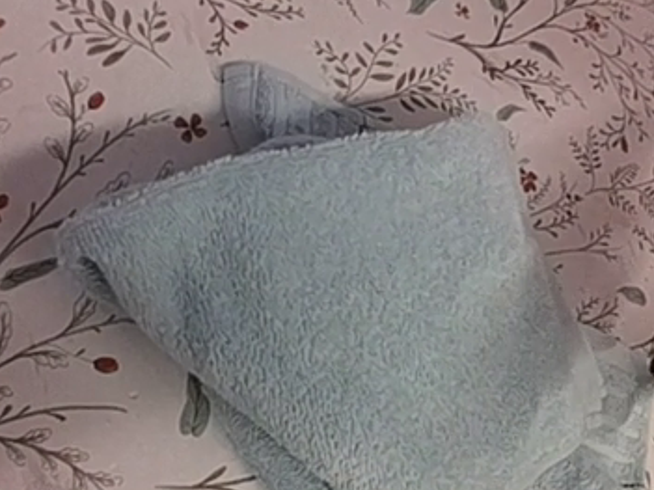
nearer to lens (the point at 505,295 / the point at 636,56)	point at 505,295
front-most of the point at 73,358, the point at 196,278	point at 196,278
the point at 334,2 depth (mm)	291
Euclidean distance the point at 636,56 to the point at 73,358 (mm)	408
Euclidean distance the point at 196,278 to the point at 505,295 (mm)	118
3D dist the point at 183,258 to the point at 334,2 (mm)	177
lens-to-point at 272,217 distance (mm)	180
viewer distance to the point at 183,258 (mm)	168
